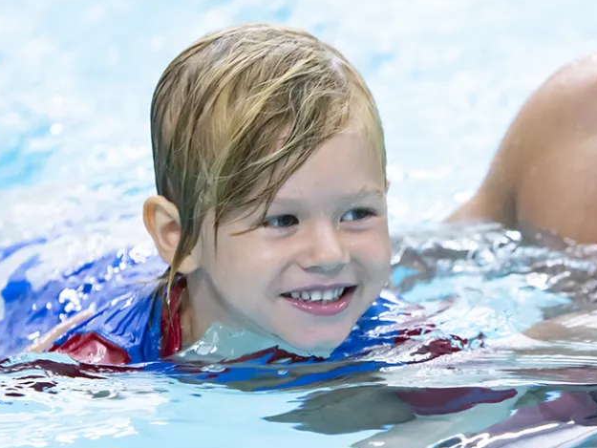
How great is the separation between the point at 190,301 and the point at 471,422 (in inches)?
22.9

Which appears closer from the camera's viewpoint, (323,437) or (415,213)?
(323,437)

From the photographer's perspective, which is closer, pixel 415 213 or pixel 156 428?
pixel 156 428

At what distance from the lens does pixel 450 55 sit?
5629mm

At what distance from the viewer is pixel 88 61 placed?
5667 millimetres

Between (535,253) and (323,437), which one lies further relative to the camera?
(535,253)

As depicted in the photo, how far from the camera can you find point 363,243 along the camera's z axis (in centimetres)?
227

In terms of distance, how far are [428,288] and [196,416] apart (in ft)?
3.47

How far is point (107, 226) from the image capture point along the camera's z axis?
3747 millimetres

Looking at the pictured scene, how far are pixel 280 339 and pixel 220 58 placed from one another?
0.50 meters

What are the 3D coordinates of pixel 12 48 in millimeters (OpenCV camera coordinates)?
(-1136, -702, 5685)

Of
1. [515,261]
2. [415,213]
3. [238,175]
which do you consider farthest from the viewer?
[415,213]

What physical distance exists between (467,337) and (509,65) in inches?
116

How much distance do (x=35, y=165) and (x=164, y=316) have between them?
2247 mm

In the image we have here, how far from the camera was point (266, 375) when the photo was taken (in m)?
2.52

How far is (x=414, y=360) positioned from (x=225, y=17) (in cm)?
360

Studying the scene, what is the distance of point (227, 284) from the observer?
7.76 feet

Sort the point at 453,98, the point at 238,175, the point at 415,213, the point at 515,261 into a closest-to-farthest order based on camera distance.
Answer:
the point at 238,175, the point at 515,261, the point at 415,213, the point at 453,98

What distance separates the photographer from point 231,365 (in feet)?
8.31

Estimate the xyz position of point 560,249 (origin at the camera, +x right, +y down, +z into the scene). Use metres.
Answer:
(0.63, 0.06, 3.33)

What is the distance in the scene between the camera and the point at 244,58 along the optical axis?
7.59 feet

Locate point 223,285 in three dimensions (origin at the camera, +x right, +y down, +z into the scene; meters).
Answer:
(-0.13, 0.10, 2.38)

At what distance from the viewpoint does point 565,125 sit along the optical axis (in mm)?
3458
